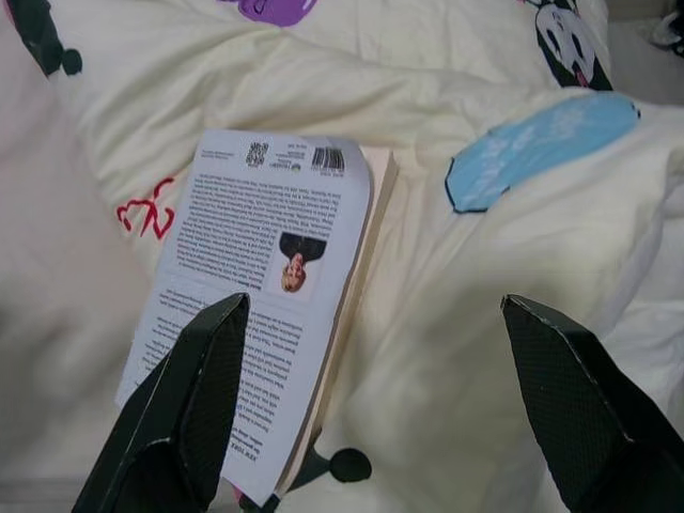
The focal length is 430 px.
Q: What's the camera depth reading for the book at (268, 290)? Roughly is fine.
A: 232 millimetres.
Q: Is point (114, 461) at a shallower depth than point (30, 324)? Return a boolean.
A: True
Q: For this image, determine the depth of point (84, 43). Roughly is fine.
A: 299 millimetres.
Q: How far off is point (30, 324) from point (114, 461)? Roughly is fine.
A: 324 millimetres.
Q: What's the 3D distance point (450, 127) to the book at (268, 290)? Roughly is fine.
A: 138 millimetres.
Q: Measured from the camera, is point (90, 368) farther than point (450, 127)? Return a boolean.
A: True
